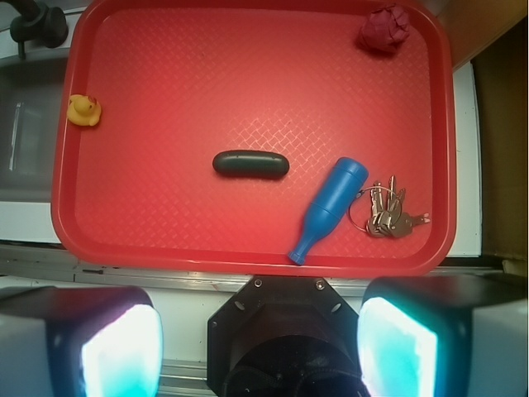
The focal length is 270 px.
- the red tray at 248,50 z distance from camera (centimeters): 29.1
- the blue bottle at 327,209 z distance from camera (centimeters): 24.9
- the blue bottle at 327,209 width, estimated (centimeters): 3.1
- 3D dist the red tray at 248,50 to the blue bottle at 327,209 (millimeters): 192
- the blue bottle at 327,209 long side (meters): 0.110
